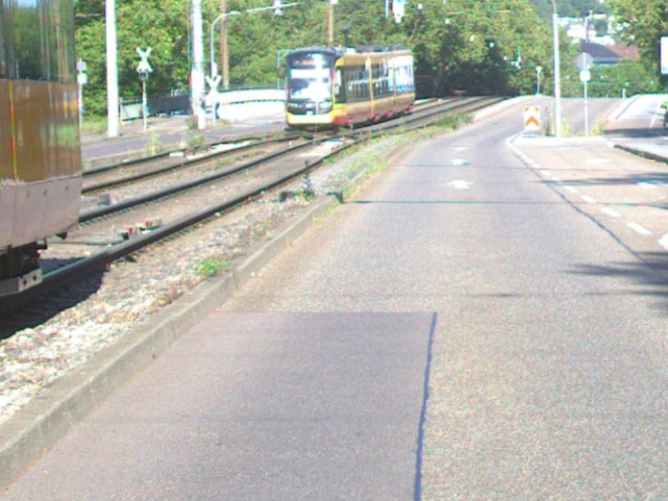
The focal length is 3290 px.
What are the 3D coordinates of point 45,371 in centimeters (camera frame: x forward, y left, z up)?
(1762, 153, -64)

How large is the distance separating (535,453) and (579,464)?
534 millimetres

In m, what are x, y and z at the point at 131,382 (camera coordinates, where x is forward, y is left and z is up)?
(16.80, 1.03, -0.66)

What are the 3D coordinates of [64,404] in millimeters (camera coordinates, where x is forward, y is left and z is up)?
(14842, 1203, -680)

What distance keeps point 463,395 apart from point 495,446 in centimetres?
236

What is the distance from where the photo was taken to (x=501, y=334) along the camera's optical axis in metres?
20.8

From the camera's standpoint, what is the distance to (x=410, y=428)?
15.0 metres

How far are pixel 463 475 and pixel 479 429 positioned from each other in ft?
5.60

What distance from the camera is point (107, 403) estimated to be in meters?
15.7

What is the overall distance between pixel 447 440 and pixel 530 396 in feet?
6.96

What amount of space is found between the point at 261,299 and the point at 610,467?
11.4 meters

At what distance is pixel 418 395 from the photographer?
54.9ft

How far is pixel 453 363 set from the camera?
61.8 ft

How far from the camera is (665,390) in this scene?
17.1 m

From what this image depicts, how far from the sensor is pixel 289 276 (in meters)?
27.5

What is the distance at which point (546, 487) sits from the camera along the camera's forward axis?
42.1 feet

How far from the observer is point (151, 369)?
17710 millimetres

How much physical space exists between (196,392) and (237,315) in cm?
572
